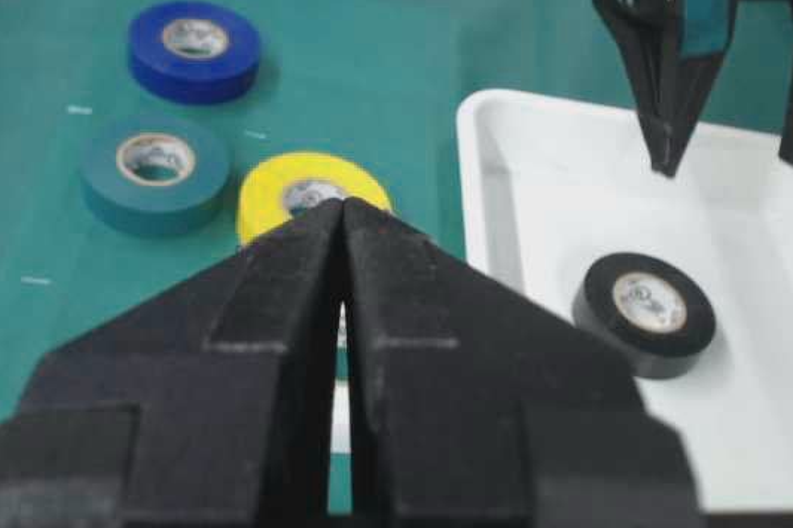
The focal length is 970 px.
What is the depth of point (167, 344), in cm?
7.1
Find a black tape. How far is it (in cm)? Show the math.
Position in the image: (601, 308)
Endpoints: (592, 264), (697, 354)
Span in the image = sqrt((697 - 592)^2 + (354 - 264)^2) = 138 px
Real span: about 6.4 cm
Depth = focal length * real span / span in the image = 970 * 6.4 / 138 = 45.0 cm
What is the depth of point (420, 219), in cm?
50.7
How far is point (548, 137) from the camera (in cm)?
54.5
